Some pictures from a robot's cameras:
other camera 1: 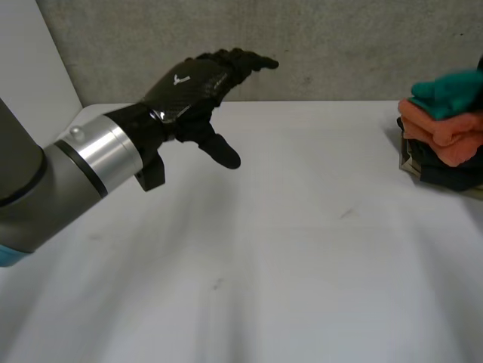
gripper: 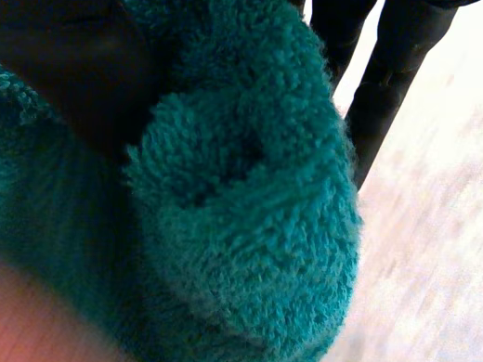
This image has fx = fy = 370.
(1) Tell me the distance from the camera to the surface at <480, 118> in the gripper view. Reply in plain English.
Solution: The depth of the surface at <480, 118> in the gripper view is 556 millimeters.
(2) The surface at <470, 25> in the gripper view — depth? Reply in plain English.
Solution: The range from the camera to the surface at <470, 25> in the gripper view is 597 millimeters.
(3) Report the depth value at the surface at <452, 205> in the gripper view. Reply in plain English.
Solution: The surface at <452, 205> in the gripper view lies at roughly 517 millimeters from the camera.
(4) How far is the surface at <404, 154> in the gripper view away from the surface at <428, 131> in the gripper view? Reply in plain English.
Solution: The actual distance between the surface at <404, 154> in the gripper view and the surface at <428, 131> in the gripper view is close to 53 millimeters.
